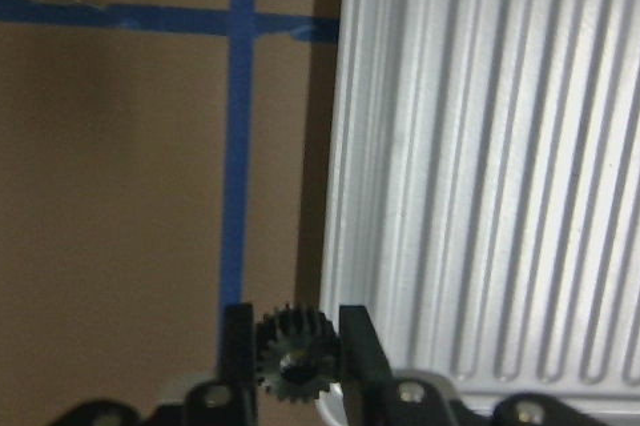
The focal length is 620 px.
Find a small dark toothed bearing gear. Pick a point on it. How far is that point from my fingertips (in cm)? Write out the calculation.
Where the fingertips would meet: at (295, 344), depth: about 16.0 cm
Small dark toothed bearing gear: at (296, 337), depth: about 14.2 cm
Ahead = object depth - fingertip depth = 14.2 - 16.0 = -1.8 cm
Right of the fingertips: about -0.1 cm
Down from the fingertips: about -0.8 cm
Straight-line distance = sqrt(ahead^2 + right^2 + down^2) = sqrt((-1.8)^2 + (-0.1)^2 + (-0.8)^2) = 2.0 cm
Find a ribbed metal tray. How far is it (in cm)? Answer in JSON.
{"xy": [500, 213], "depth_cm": 26.3}
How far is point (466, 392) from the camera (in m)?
0.283
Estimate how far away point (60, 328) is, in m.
0.274
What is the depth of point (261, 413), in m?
0.108
